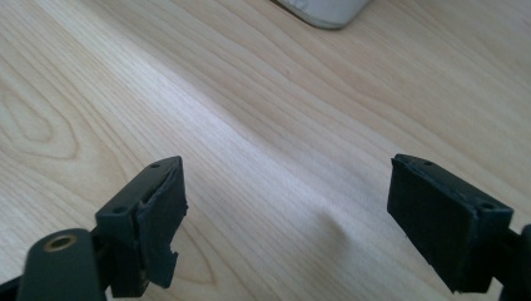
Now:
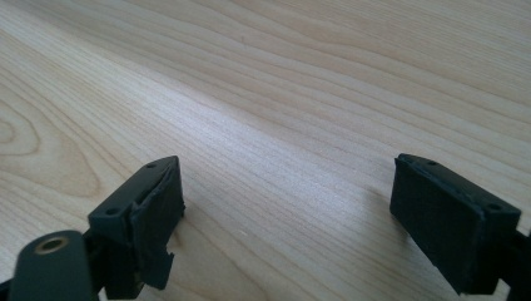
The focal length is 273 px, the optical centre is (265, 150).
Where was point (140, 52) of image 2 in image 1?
[186, 65]
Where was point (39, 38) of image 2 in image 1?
[80, 26]
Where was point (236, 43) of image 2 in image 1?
[281, 76]
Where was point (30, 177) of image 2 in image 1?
[68, 185]
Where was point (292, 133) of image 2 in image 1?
[325, 184]
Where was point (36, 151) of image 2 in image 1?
[74, 157]
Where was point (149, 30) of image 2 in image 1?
[196, 43]
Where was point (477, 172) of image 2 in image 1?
hidden
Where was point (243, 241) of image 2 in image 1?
[271, 285]
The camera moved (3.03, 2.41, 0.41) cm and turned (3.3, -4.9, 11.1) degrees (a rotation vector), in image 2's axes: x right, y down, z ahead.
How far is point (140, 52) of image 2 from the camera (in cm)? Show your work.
In image 1: (186, 65)
Lens distortion: small
With the camera's turn undone = (186, 65) rotated by (-3.3, 4.9, -11.1) degrees = (199, 97)
Disparity in x = 199 − 140 = 59 px
Pixels from centre = 199 − 265 = -66 px
Depth = (focal length × move right − pixels from centre × move ahead) ÷ disparity = (273 × 3.03 − (-66) × 0.41) ÷ 59 = (827.19 − (-27.06)) ÷ 59 = 854.25 ÷ 59 = 14.5 cm
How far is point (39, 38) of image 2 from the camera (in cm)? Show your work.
In image 1: (80, 26)
Lens distortion: small
With the camera's turn undone = (80, 26) rotated by (-3.3, 4.9, -11.1) degrees = (98, 83)
Disparity in x = 98 − 39 = 59 px
Pixels from centre = 98 − 265 = -167 px
Depth = (focal length × move right − pixels from centre × move ahead) ÷ disparity = (273 × 3.03 − (-167) × 0.41) ÷ 59 = (827.19 − (-68.47)) ÷ 59 = 895.66 ÷ 59 = 15.2 cm
